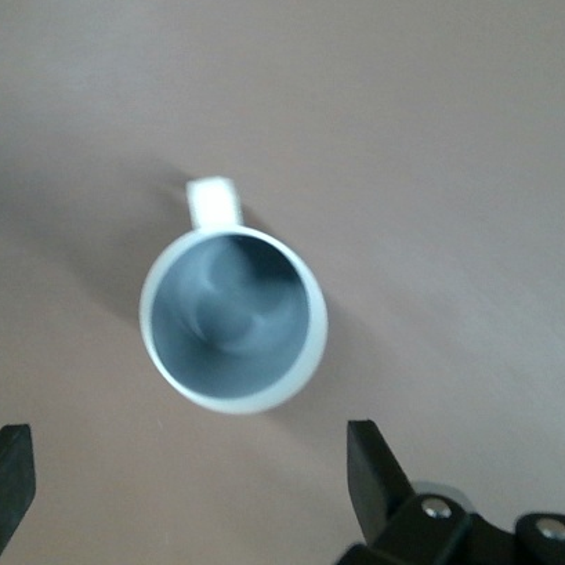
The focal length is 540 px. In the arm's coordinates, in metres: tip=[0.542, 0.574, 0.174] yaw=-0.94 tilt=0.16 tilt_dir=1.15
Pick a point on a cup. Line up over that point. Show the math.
Cup: at (234, 317)
Where the gripper would land: (230, 338)
Offset right in the picture ≈ 0.004 m
Offset up in the picture ≈ 0.013 m
Picture right, in the arm's axes = (cos(yaw), sin(yaw)) = (cos(-0.94), sin(-0.94)) = (0.590, -0.808)
Picture up, in the arm's axes = (-sin(yaw), cos(yaw)) = (0.808, 0.590)
Move = offset right × picture right + offset up × picture up = 0.004 × (0.590, -0.808) + 0.013 × (0.808, 0.590) = (0.013, 0.004) m
Target = tip + move = (0.542, 0.574) + (0.013, 0.004) = (0.555, 0.578) m
Length of the move = √(0.013² + 0.004²) = 0.014 m
Lined up before moving (within 0.02 m)? 0.014 < 0.02, so yes
